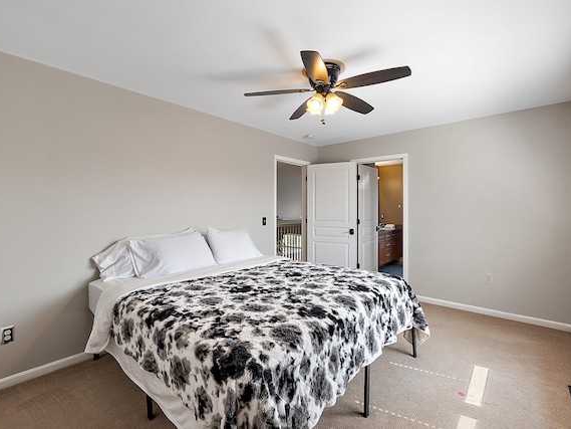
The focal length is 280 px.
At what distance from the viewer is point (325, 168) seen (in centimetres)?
466

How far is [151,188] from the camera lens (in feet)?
9.22

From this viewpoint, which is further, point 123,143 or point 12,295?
point 123,143

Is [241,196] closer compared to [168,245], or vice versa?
[168,245]

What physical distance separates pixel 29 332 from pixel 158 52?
2.36 meters

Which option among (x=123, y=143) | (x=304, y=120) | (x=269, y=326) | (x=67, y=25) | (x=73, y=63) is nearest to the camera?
(x=269, y=326)

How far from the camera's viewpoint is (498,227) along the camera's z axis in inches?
135

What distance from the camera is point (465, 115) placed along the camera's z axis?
3.44 m

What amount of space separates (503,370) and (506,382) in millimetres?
191

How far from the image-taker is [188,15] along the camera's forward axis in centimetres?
165

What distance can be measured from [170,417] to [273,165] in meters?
3.33

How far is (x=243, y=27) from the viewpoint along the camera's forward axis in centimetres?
177

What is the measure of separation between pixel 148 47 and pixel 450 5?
1.95m

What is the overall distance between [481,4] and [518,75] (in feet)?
4.02

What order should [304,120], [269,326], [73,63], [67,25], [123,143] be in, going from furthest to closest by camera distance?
[304,120], [123,143], [73,63], [67,25], [269,326]

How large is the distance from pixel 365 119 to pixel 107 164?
292 centimetres

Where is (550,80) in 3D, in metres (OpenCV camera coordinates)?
(2.33, -1.18, 2.55)

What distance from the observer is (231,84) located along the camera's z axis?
257cm

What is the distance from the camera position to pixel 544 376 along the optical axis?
2.25m

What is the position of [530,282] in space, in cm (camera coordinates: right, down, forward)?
(275, 77, 325)

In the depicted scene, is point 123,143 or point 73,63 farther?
point 123,143

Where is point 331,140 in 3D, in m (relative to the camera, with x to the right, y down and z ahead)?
(0.75, -1.22, 4.62)

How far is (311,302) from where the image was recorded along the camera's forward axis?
5.82 ft
